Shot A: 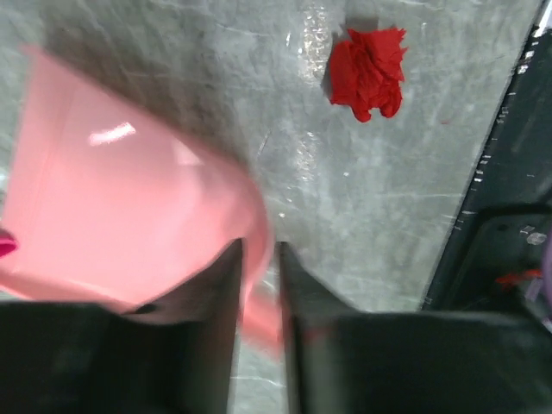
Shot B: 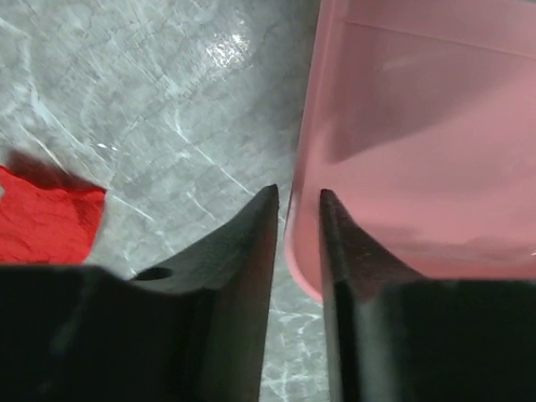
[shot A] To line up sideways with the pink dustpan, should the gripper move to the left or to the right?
left
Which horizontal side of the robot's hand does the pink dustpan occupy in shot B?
right
